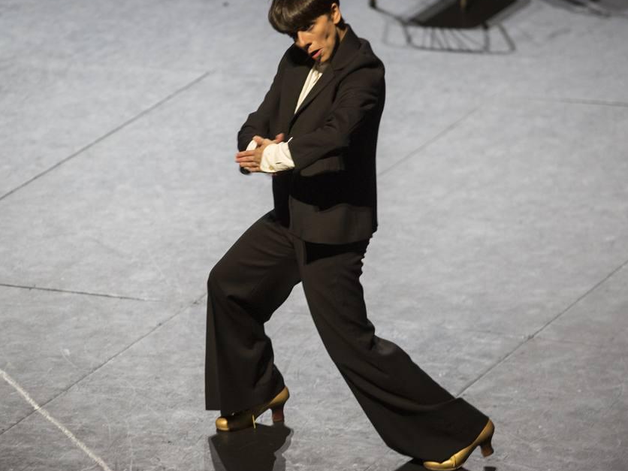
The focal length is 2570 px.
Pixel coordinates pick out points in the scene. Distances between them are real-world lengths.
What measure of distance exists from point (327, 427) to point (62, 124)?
5967 millimetres

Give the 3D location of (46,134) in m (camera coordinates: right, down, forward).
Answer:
(-1.58, -0.60, 15.14)

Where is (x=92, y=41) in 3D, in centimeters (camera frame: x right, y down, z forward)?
(-153, -134, 1786)

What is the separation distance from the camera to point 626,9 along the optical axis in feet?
59.3

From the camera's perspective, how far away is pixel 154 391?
10305 millimetres

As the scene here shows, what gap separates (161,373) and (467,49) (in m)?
7.08

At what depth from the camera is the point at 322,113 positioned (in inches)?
329

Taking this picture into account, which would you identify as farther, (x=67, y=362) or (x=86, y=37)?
(x=86, y=37)

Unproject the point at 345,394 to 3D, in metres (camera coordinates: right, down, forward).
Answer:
(0.13, 0.63, 10.21)

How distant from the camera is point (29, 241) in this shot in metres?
12.8

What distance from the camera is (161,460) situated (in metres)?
9.44

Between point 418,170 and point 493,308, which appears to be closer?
point 493,308

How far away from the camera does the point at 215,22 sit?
18231 millimetres

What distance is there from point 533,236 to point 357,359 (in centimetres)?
401

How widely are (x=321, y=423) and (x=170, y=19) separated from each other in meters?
8.95

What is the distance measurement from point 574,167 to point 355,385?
530cm

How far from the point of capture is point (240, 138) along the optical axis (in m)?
8.71

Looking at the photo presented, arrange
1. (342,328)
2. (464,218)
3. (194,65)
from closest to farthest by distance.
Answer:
(342,328) → (464,218) → (194,65)

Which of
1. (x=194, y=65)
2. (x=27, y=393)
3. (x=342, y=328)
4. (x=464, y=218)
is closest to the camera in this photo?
(x=342, y=328)

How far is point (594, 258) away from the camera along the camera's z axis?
12082 mm

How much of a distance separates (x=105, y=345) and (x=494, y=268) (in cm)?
203

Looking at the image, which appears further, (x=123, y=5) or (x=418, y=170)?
(x=123, y=5)

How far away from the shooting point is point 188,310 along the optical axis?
452 inches
